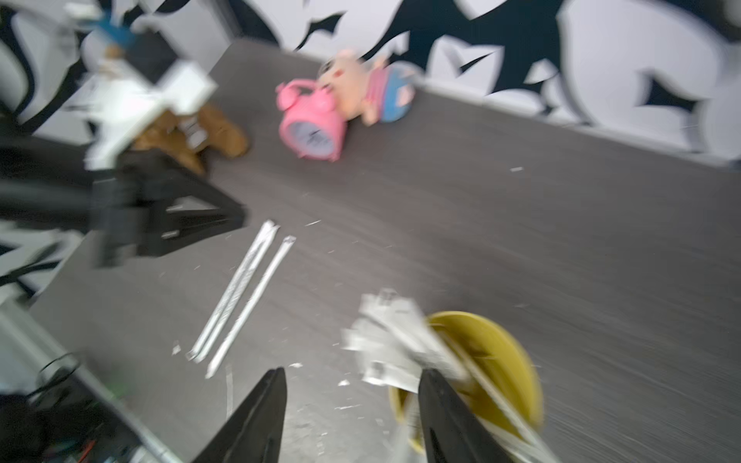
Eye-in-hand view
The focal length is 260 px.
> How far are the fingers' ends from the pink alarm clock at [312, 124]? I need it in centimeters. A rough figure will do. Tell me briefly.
40 centimetres.
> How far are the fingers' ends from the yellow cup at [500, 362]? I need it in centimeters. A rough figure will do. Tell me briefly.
22 centimetres.
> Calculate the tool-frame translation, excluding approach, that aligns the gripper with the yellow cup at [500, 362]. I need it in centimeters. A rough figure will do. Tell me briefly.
You'd move 14 centimetres to the right and 13 centimetres down.
